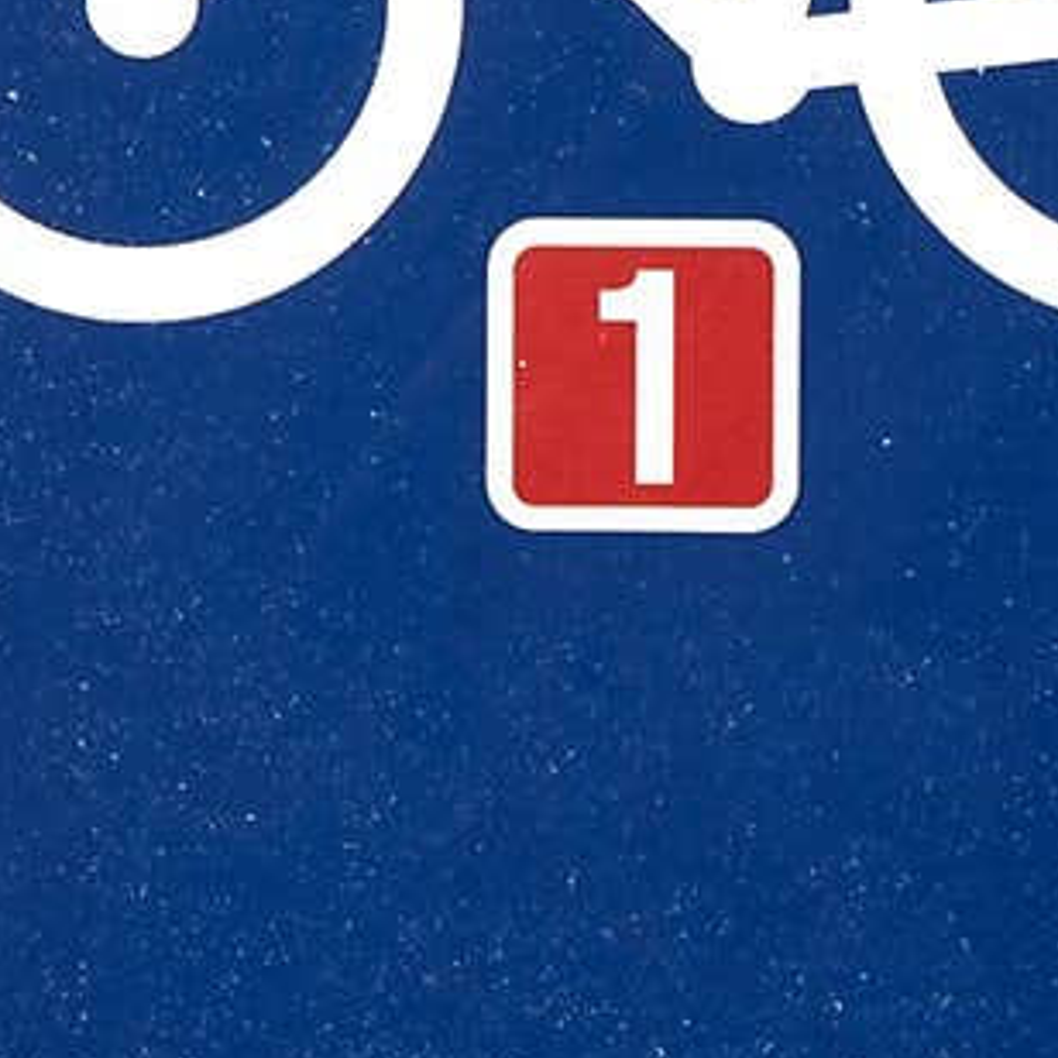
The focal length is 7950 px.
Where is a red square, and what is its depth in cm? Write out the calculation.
Position in the image: (640, 372)
Edge pixels: (520, 527), (760, 218)
Size in pixels = sqrt((760 - 520)^2 + (527 - 218)^2) = 391 px
Physical size ≈ 5.0 cm
Depth = focal length * physical size / size in pixels = 7950 * 5.0 / 391 = 101.7 cm
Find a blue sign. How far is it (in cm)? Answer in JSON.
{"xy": [654, 534], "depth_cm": 101.7}
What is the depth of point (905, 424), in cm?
101.9
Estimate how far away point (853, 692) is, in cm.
101.9
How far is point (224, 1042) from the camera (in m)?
1.02
